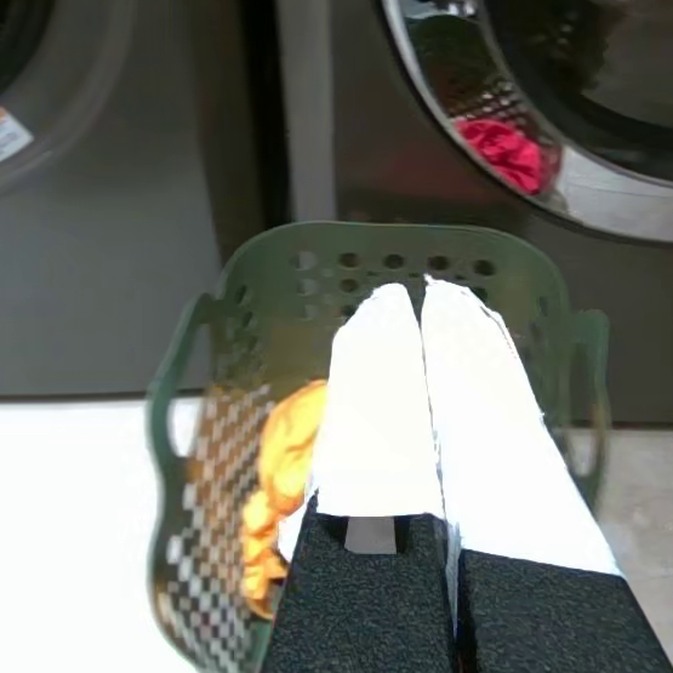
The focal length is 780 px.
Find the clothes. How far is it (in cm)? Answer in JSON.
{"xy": [284, 445], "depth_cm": 72.0}
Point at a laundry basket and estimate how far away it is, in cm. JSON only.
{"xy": [267, 301], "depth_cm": 68.5}
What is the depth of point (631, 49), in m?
0.550
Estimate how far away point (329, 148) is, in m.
0.654
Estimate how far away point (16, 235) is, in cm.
73.0
